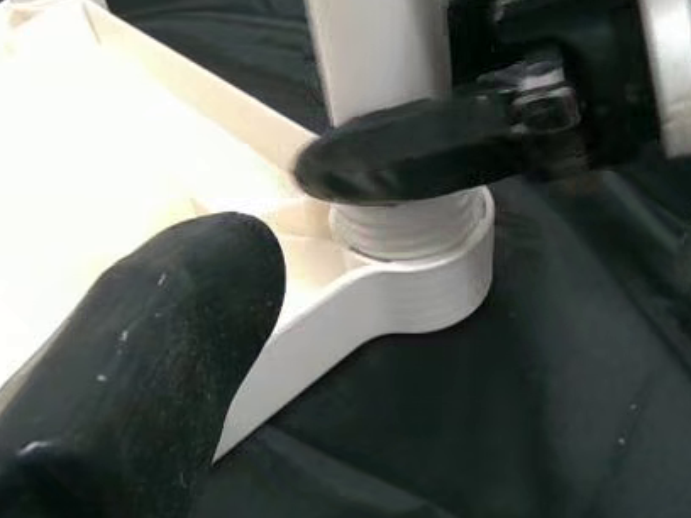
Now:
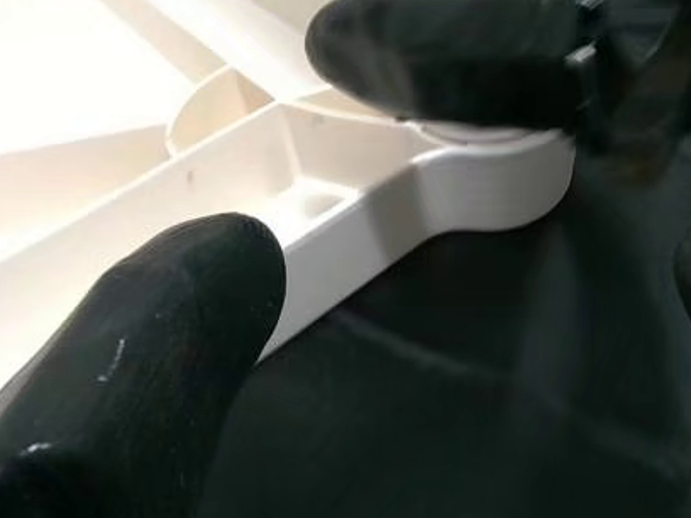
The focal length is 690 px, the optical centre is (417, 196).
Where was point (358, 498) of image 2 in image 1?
out of view
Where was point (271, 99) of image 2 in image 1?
hidden
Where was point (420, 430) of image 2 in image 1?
out of view
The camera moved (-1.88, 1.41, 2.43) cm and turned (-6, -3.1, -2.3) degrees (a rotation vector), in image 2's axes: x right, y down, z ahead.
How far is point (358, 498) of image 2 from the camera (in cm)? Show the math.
Same point in image 1: out of view, so can't triangulate
Estimated depth ≈ 14.2 cm
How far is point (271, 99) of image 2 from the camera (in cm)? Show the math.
Same point in image 1: hidden, so can't triangulate
Estimated depth ≈ 18.9 cm
